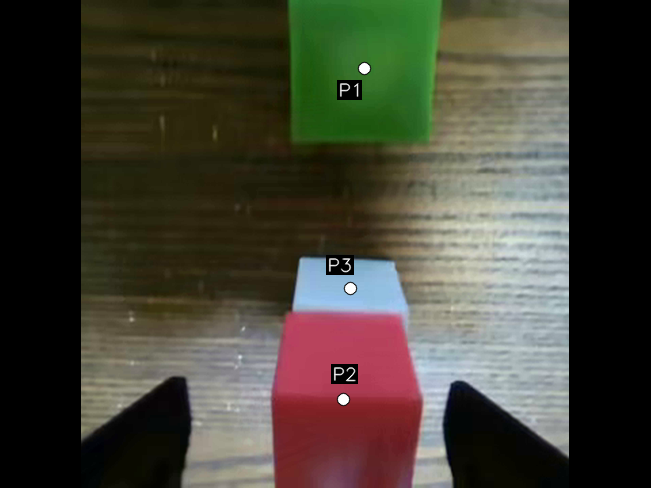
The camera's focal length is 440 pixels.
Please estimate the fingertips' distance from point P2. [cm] 2.7
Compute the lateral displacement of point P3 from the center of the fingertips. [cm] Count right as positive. 0.8
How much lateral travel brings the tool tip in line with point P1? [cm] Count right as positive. 0.8
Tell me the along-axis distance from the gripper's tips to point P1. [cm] 1.3
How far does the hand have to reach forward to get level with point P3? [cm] 2.0
